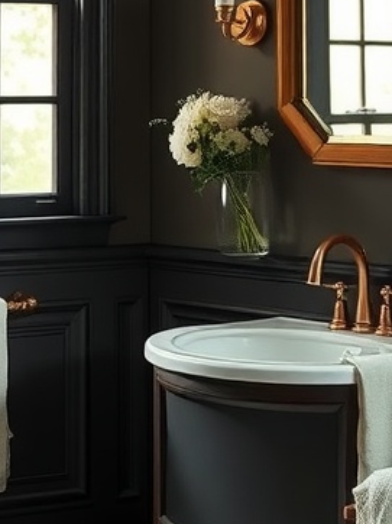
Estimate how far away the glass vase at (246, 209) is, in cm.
491.4
